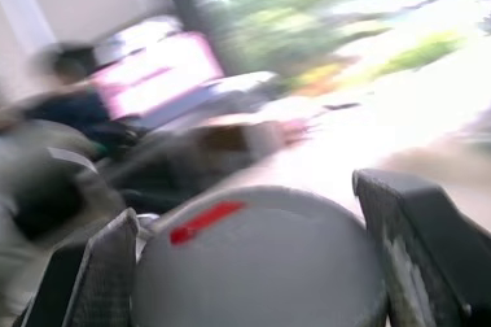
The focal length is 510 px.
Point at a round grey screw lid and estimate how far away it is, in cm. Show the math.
Position in the image: (258, 295)
Edges: (131, 312), (386, 289)
Size in pixels = √((386 - 131)² + (312 - 289)²) = 256 px
Physical size ≈ 4.3 cm
Distance = focal length × physical size / size in pixels = 510 × 4.3 / 256 = 8.6 cm
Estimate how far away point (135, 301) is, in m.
0.090
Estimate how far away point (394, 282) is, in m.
0.080
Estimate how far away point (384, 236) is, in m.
0.085
